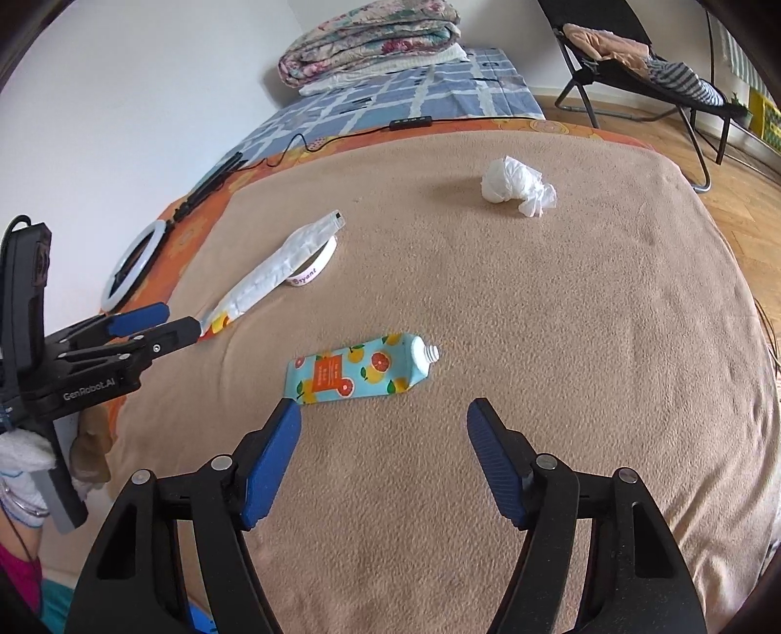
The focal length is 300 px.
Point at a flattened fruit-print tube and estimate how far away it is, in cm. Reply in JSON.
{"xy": [359, 371], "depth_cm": 17.9}
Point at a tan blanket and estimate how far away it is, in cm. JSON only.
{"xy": [562, 293], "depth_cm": 17.3}
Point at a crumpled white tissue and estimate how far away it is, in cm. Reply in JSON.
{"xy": [518, 188], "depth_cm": 20.1}
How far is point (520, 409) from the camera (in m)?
0.15
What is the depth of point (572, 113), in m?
0.88
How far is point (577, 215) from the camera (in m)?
0.20
